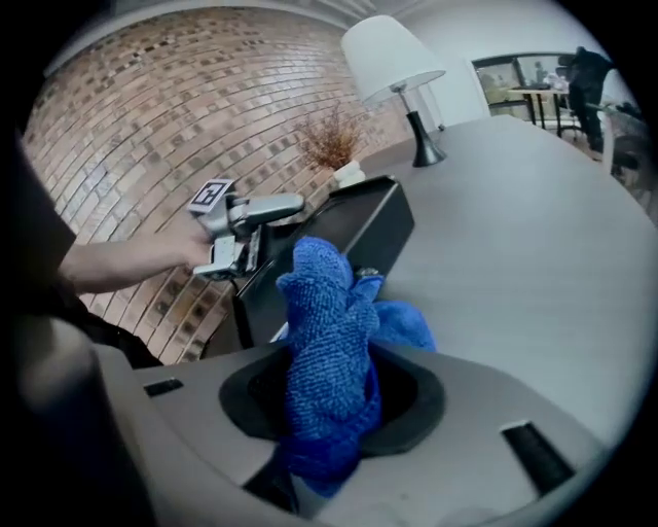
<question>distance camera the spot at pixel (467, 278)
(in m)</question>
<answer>0.121 meters</answer>
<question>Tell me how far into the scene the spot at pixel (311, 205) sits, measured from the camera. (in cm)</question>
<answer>72.7 centimeters</answer>
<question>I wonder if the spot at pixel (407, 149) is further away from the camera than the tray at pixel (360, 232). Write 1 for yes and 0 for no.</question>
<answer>1</answer>
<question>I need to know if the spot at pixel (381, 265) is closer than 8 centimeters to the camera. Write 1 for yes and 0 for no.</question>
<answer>0</answer>
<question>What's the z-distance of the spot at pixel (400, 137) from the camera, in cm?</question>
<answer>145.8 centimeters</answer>
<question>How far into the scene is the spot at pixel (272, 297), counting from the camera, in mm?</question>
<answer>154 millimeters</answer>
